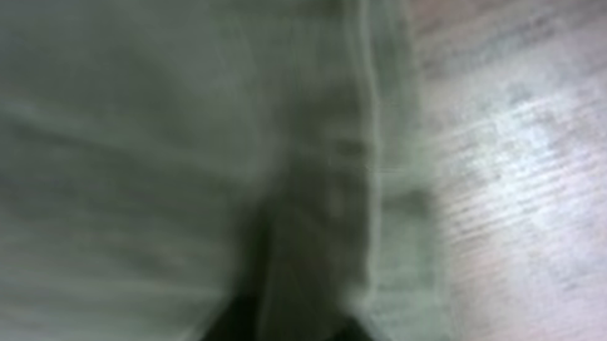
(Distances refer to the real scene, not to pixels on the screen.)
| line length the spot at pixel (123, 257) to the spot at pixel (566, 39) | 0.099 m |
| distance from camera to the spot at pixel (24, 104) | 0.072 m |
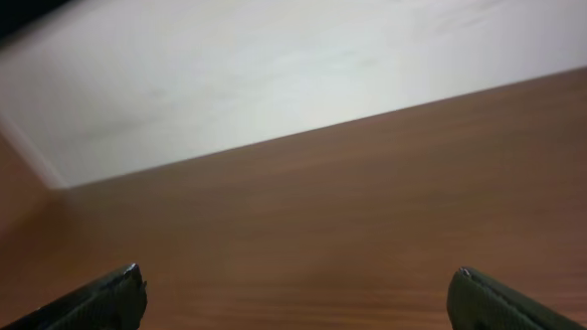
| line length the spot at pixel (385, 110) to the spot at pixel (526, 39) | 0.236 m |
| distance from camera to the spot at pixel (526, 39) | 0.488 m |
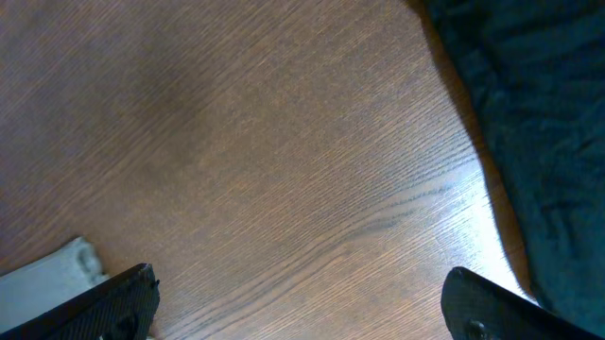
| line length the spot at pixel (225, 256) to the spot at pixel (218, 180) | 0.070 m |
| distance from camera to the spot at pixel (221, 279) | 0.281 m |
